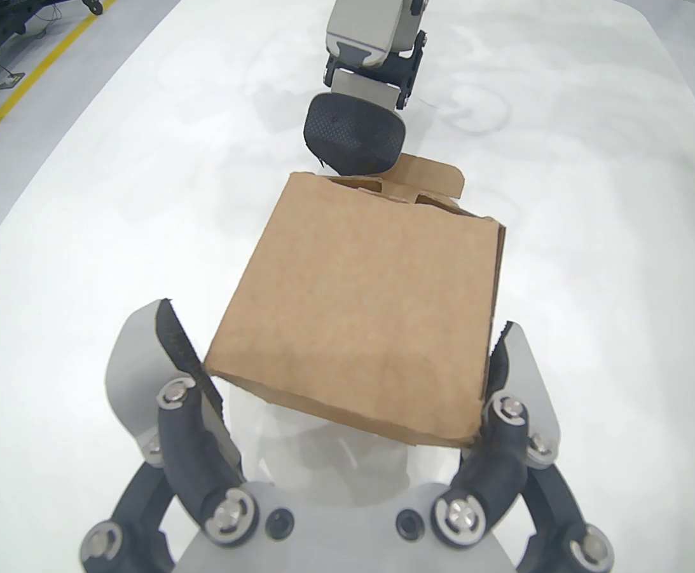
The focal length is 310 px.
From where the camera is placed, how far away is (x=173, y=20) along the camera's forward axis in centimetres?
33.4

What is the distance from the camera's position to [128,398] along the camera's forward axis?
7.9 cm

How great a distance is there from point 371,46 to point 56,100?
1944 mm

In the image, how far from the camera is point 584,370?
167 mm

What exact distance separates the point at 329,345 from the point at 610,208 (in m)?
0.259

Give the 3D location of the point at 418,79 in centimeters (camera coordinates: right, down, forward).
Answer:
(6.5, -19.0, 28.5)

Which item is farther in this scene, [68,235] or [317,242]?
[68,235]

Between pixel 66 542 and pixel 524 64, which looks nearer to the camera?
pixel 66 542

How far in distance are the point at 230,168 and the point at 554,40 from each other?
381 mm

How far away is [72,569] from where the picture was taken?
0.382 ft

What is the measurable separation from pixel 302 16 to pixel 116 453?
0.428 metres

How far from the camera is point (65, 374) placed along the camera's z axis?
16.0 cm

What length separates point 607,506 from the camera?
13.4 centimetres

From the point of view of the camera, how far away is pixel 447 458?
144 millimetres

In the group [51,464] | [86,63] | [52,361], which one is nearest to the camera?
[51,464]

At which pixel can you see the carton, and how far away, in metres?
[369,313], 0.093 metres

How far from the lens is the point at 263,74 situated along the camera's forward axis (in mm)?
285

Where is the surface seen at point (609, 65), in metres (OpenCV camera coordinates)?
(0.286, -0.244, 0.319)
